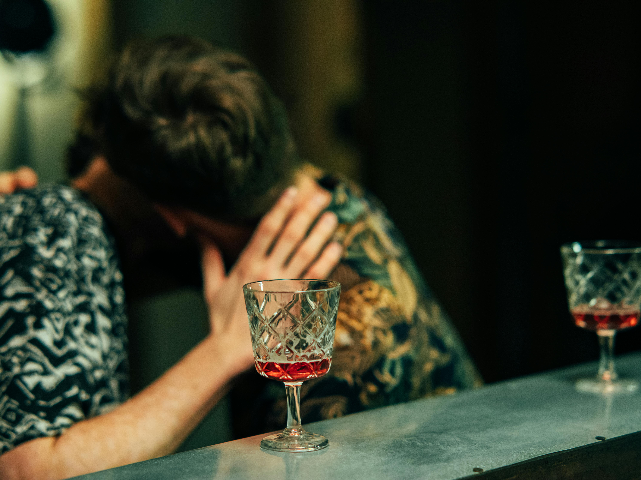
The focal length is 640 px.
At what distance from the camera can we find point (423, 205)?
8.94 feet

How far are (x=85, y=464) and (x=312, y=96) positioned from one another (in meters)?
2.47

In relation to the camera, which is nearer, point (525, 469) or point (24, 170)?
point (525, 469)

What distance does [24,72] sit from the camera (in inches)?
85.1

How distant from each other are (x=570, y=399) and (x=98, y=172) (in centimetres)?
99

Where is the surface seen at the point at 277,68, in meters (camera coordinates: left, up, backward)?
(0.21, 0.82, -3.05)

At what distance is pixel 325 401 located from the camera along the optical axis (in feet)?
3.11

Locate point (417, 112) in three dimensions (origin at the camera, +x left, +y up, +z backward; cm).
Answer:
(-40, 53, -266)

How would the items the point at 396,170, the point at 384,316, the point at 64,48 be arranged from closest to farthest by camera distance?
the point at 384,316, the point at 64,48, the point at 396,170

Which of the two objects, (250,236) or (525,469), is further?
(250,236)

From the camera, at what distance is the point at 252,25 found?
2.91m

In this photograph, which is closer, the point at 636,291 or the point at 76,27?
the point at 636,291

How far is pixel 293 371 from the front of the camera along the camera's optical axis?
63 cm

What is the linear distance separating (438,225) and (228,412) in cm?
122

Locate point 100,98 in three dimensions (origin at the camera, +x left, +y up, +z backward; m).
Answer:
(0.42, 0.27, -1.22)

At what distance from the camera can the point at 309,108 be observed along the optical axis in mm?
3035

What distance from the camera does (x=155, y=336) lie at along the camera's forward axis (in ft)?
8.48

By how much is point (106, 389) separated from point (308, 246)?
39cm

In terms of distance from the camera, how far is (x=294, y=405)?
66 centimetres

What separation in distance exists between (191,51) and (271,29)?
6.49ft

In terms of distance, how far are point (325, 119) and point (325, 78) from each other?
0.19 m

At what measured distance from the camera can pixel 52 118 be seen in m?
2.26

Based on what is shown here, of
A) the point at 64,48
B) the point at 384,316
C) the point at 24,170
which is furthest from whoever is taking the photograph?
the point at 64,48
